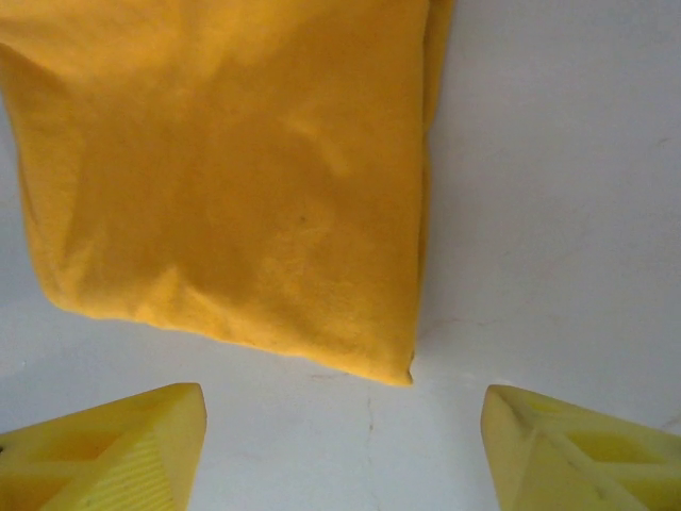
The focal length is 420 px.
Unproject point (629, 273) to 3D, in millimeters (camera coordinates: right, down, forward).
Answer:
(120, 7, 171)

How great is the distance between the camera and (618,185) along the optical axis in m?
0.164

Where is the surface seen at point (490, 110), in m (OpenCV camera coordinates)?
(0.063, -0.061, 0.174)

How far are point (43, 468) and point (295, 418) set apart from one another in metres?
0.205

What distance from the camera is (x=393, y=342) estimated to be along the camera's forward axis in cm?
18.7

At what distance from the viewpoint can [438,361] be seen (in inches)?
8.29

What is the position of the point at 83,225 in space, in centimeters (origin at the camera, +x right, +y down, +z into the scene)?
(-14.3, -1.7, 23.3)

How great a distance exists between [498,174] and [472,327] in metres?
0.073

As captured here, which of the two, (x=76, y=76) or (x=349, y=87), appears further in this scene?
(x=76, y=76)

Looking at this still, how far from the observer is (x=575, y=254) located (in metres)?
0.176

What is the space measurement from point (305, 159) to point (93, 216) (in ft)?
0.433

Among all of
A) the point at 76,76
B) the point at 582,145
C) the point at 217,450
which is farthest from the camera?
the point at 217,450

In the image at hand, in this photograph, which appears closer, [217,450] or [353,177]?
[353,177]

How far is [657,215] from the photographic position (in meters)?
0.162

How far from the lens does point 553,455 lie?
0.065 m

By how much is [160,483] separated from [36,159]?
23.4 centimetres

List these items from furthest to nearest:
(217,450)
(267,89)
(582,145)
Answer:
(217,450) → (267,89) → (582,145)

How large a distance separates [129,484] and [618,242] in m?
0.185

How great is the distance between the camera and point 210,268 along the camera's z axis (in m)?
0.206

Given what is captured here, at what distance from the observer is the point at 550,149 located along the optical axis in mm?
170

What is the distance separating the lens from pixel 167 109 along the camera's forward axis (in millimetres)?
210

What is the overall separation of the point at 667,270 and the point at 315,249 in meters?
0.144

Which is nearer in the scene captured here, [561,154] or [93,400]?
[561,154]
